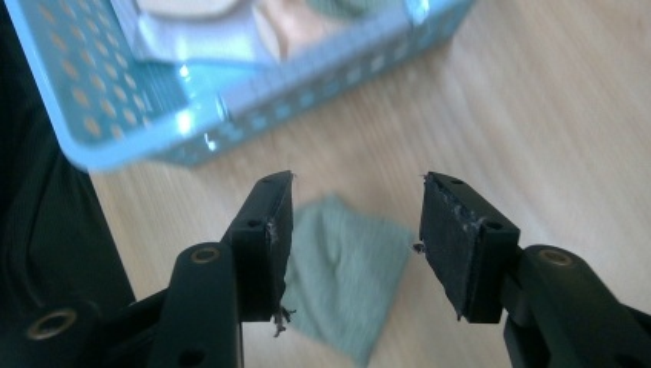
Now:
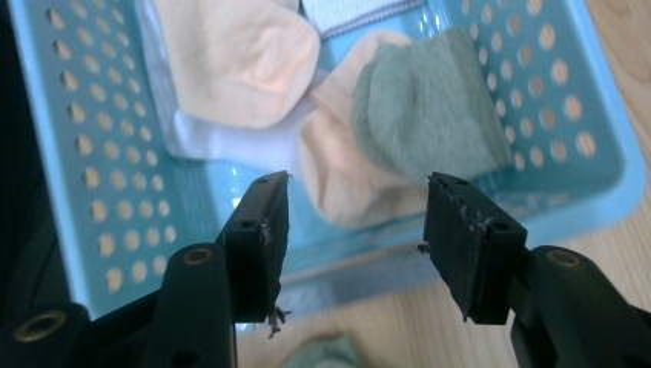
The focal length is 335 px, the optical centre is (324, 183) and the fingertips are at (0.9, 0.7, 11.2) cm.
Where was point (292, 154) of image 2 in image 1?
[254, 39]
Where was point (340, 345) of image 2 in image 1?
[328, 202]
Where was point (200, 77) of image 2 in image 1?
out of view
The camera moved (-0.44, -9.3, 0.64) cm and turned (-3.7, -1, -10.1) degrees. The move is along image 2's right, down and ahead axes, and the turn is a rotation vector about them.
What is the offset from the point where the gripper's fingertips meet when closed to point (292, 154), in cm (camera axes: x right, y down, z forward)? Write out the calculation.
In image 1: (254, 39)
Lens distortion: small
Without the rotation = (254, 39) rotated by (3.7, 1, 10.1) degrees = (287, 3)
Shift in y = 3 - 154 = -151 px
Pixels from centre = 3 - 183 = -180 px
Depth = (focal length * move down - pixels from centre * move ahead) / shift = (335 * (-9.3) - (-180) * 0.64) / (-151) = (-3115.5 - (-115.2)) / (-151) = -3000.3 / (-151) = 19.9 cm
Right of the camera = (x - centre x) * depth / focal length = (292 - 324) * 19.9 / 335 = -1.9 cm
Down from the camera = (y - centre y) * depth / focal length = (154 - 183) * 19.9 / 335 = -1.7 cm
Offset = (right, down, depth) - fingertips = (-1.9, -1.7, 19.9) - (0.9, 0.7, 11.2) = (-2.8, -2.4, 8.7) cm
Between the fingers? no
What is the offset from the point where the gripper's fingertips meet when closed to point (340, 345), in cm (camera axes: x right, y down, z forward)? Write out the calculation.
In image 1: (328, 202)
Lens distortion: small
Without the rotation = (328, 202) rotated by (3.7, 1, 10.1) degrees = (332, 181)
Shift in y = 181 - 345 = -164 px
Pixels from centre = 181 - 183 = -2 px
Depth = (focal length * move down - pixels from centre * move ahead) / shift = (335 * (-9.3) - (-2) * 0.64) / (-164) = (-3115.5 - (-1.28)) / (-164) = -3114.22 / (-164) = 19.0 cm
Right of the camera = (x - centre x) * depth / focal length = (340 - 324) * 19.0 / 335 = 0.9 cm
Down from the camera = (y - centre y) * depth / focal length = (345 - 183) * 19.0 / 335 = 9.2 cm
Offset = (right, down, depth) - fingertips = (0.9, 9.2, 19.0) - (0.9, 0.7, 11.2) = (0.0, 8.5, 7.8) cm
Between the fingers? no
